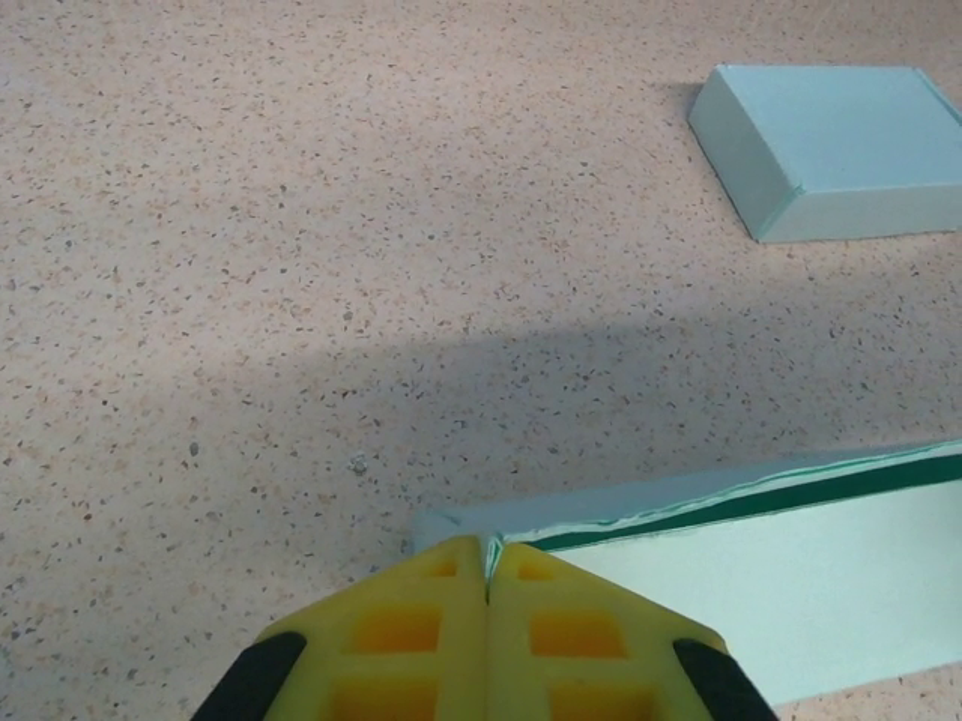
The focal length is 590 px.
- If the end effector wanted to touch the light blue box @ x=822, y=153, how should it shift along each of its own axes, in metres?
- right: 0.181 m / up: 0.029 m / forward: 0.269 m
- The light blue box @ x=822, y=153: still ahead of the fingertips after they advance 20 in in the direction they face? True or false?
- false
